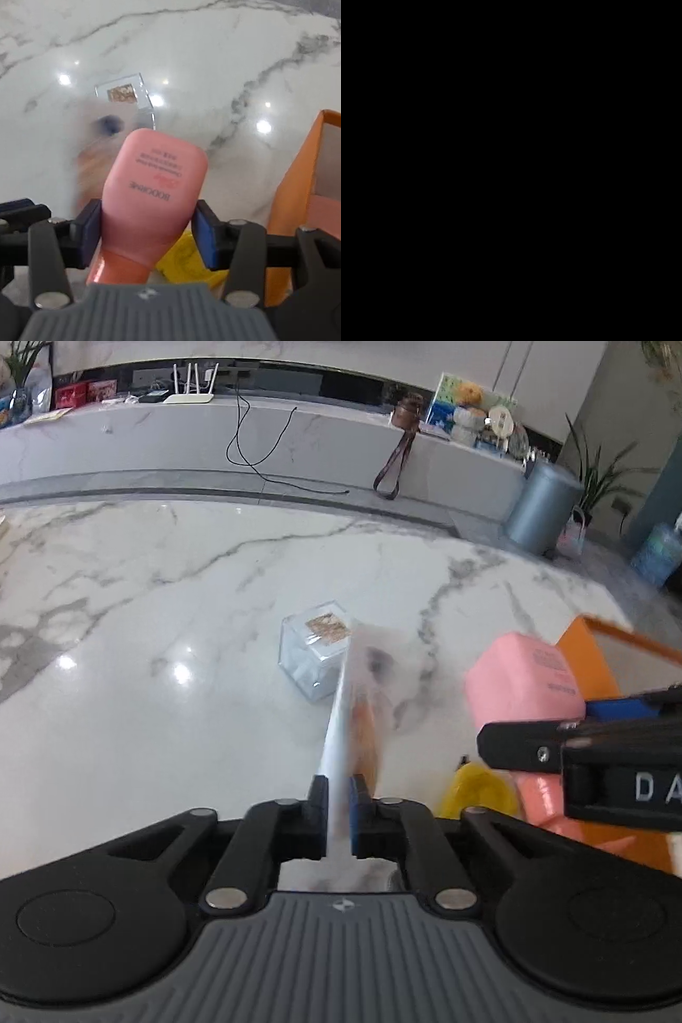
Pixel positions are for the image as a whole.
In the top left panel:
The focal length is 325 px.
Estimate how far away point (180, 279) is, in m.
0.227
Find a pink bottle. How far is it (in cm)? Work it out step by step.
Pixel: (154, 185)
Endpoints: (101, 199), (185, 228)
Size in the image = √((185 - 101)² + (228 - 199)²) = 89 px
Physical size ≈ 3.7 cm
Depth = focal length · physical size / size in the image = 325 · 3.7 / 89 = 13.5 cm
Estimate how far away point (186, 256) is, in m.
0.236
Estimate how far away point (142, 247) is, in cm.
13.0
